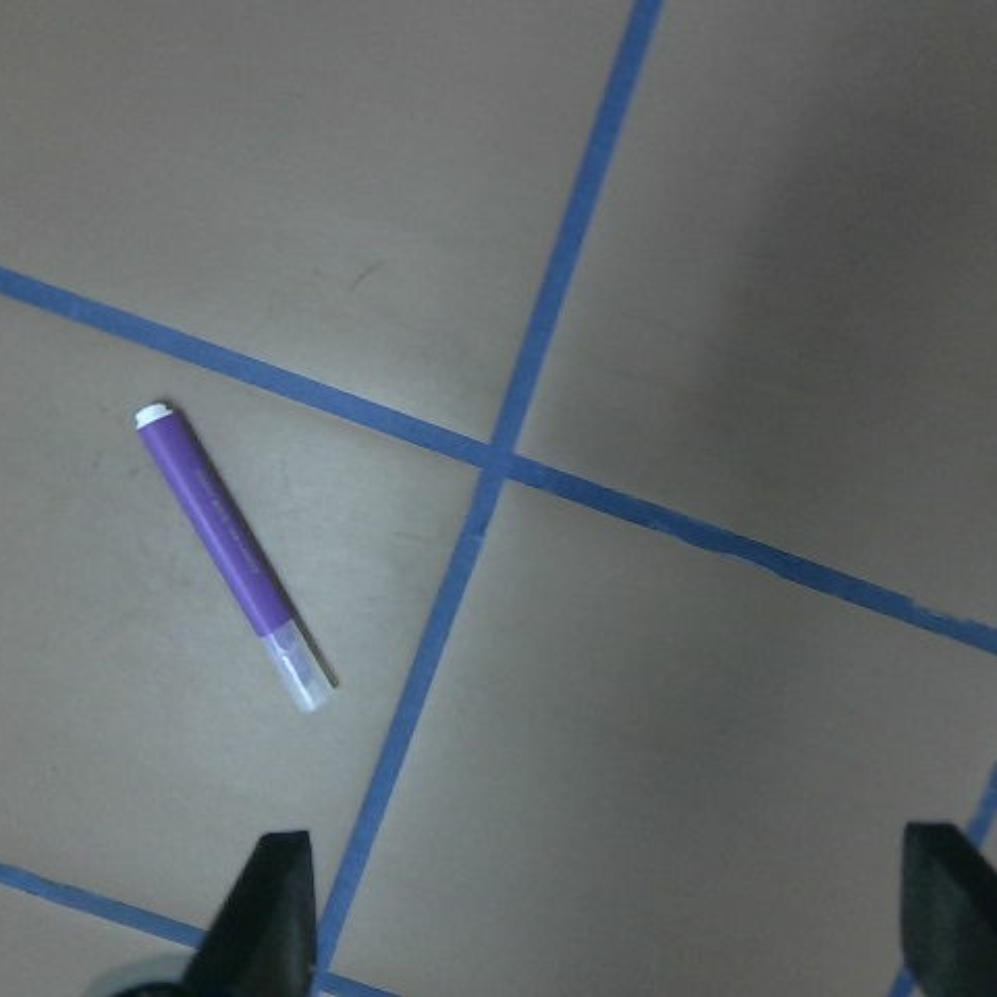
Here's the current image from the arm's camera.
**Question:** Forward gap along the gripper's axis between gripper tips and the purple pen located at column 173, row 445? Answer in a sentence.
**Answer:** The forward offset of the purple pen located at column 173, row 445 from the gripper's fingertips along the tool axis is 215 mm.

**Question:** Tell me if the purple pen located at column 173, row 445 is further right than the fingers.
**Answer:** No

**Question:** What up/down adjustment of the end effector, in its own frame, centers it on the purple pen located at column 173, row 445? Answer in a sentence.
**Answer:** For the arm to point straight at the purple pen located at column 173, row 445, its up/down shift in the gripper's frame is 55 mm up.

